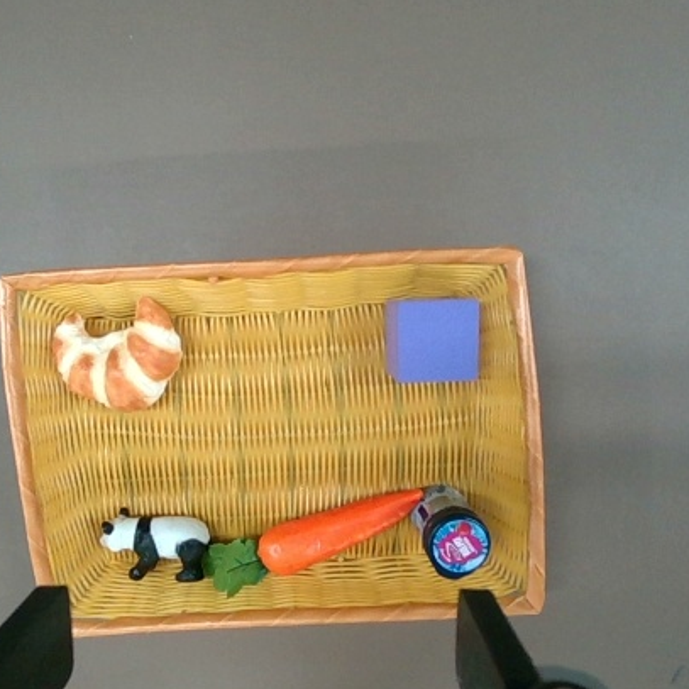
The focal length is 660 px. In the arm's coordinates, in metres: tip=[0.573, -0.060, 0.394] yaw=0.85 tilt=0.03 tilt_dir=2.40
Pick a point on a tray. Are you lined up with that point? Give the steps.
Tray: pixel (283, 422)
Where the gripper would land: (293, 426)
Gap right in the picture: about -0.008 m
Gap up in the picture: about 0.003 m
Picture right, in the arm's axes = (cos(yaw), sin(yaw)) = (cos(0.85), sin(0.85)) = (0.660, 0.751)
Picture up, in the arm's axes = (-sin(yaw), cos(yaw)) = (-0.751, 0.660)
Move = gap right * picture right + gap up * picture up = -0.008 * (0.660, 0.751) + 0.003 * (-0.751, 0.660) = (-0.008, -0.004) m
Target = tip + move = (0.573, -0.060) + (-0.008, -0.004) = (0.565, -0.064) m
Length of the move = sqrt((-0.008)^2 + (-0.004)^2) = 0.009 m
Lined up (within 0.02 m)? 0.009 < 0.02, so yes
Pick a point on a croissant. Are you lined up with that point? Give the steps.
Croissant: pixel (124, 368)
Where the gripper would land: (293, 426)
Gap right in the picture: about -0.128 m
Gap up in the picture: about 0.054 m
Picture right, in the arm's axes = (cos(yaw), sin(yaw)) = (cos(0.85), sin(0.85)) = (0.660, 0.751)
Picture up, in the arm's axes = (-sin(yaw), cos(yaw)) = (-0.751, 0.660)
Move = gap right * picture right + gap up * picture up = -0.128 * (0.660, 0.751) + 0.054 * (-0.751, 0.660) = (-0.125, -0.060) m
Target = tip + move = (0.573, -0.060) + (-0.125, -0.060) = (0.448, -0.120) m
Length of the move = sqrt((-0.125)^2 + (-0.060)^2) = 0.139 m
Lined up (within 0.02 m)? 0.139 >= 0.02, so no
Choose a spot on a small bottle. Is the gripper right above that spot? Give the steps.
Small bottle: pixel (456, 534)
Where the gripper would land: (293, 426)
Gap right in the picture: about 0.118 m
Gap up in the picture: about -0.071 m
Picture right, in the arm's axes = (cos(yaw), sin(yaw)) = (cos(0.85), sin(0.85)) = (0.660, 0.751)
Picture up, in the arm's axes = (-sin(yaw), cos(yaw)) = (-0.751, 0.660)
Move = gap right * picture right + gap up * picture up = 0.118 * (0.660, 0.751) + (-0.071) * (-0.751, 0.660) = (0.131, 0.042) m
Target = tip + move = (0.573, -0.060) + (0.131, 0.042) = (0.704, -0.018) m
Length of the move = sqrt(0.131^2 + 0.042^2) = 0.138 m
Lined up (within 0.02 m)? 0.138 >= 0.02, so no
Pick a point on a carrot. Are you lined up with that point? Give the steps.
Carrot: pixel (302, 542)
Where the gripper would land: (293, 426)
Gap right in the picture: about 0.005 m
Gap up in the picture: about -0.092 m
Picture right, in the arm's axes = (cos(yaw), sin(yaw)) = (cos(0.85), sin(0.85)) = (0.660, 0.751)
Picture up, in the arm's axes = (-sin(yaw), cos(yaw)) = (-0.751, 0.660)
Move = gap right * picture right + gap up * picture up = 0.005 * (0.660, 0.751) + (-0.092) * (-0.751, 0.660) = (0.072, -0.057) m
Target = tip + move = (0.573, -0.060) + (0.072, -0.057) = (0.645, -0.117) m
Length of the move = sqrt(0.072^2 + (-0.057)^2) = 0.092 m
Lined up (within 0.02 m)? 0.092 >= 0.02, so no
